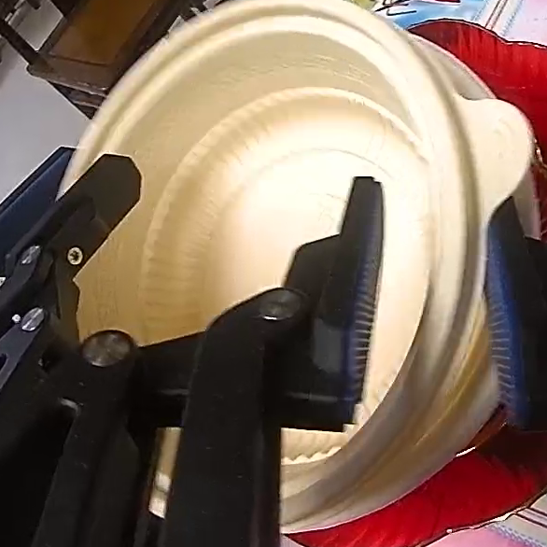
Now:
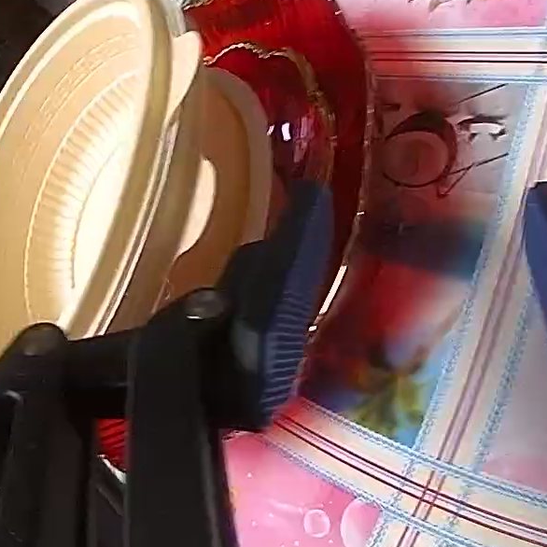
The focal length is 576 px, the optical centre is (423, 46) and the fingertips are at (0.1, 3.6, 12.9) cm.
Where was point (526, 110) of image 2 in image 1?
out of view
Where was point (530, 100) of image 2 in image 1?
out of view
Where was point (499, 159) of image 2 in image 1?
out of view
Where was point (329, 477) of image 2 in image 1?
[519, 537]
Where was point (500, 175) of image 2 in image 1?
out of view
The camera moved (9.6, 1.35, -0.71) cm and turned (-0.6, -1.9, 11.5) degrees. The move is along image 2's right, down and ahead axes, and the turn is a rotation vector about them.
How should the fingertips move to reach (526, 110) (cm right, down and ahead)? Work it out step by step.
In image 1: out of view, so can't triangulate
Depth by eye ≈ 19.1 cm
Right of the camera = (x − centre x) × depth ÷ focal length = (526 − 423) × 19.1 ÷ 576 = 3.4 cm
Down from the camera = (y − centre y) × depth ÷ focal length = (110 − 46) × 19.1 ÷ 576 = 2.1 cm
From the fingertips = (right, down, depth) − fingertips = (3.4, 2.1, 19.1) − (0.1, 3.6, 12.9) = (3.3, -1.5, 6.2) cm
Between the fingers? no
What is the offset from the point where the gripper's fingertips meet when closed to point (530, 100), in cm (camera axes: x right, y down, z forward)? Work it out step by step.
In image 1: out of view, so can't triangulate
Depth by eye ≈ 19.3 cm
Right of the camera = (x − centre x) × depth ÷ focal length = (530 − 423) × 19.3 ÷ 576 = 3.6 cm
Down from the camera = (y − centre y) × depth ÷ focal length = (100 − 46) × 19.3 ÷ 576 = 1.8 cm
From the fingertips = (right, down, depth) − fingertips = (3.6, 1.8, 19.3) − (0.1, 3.6, 12.9) = (3.5, -1.8, 6.4) cm
Between the fingers? no
